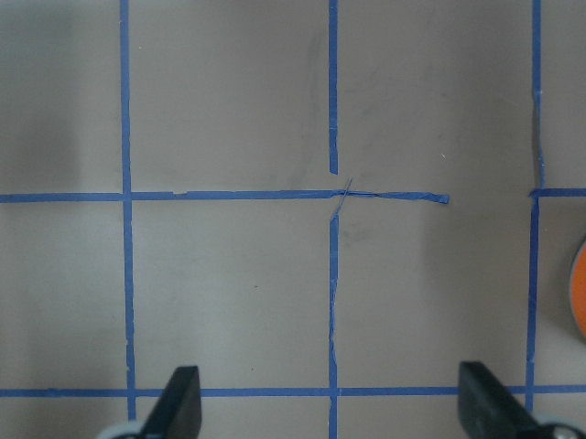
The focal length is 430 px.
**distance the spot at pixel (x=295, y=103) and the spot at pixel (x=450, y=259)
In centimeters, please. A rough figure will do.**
Just about 26 centimeters.

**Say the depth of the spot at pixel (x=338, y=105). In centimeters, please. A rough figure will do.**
Estimated at 50 centimeters.

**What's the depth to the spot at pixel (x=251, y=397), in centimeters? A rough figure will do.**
Looks like 51 centimeters.

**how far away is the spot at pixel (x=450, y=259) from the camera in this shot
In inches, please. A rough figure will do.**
The camera is 20 inches from the spot at pixel (x=450, y=259).

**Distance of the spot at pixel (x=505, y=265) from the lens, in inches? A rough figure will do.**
It's roughly 20 inches from the lens.

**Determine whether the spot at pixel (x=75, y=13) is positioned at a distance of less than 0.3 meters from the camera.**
No.

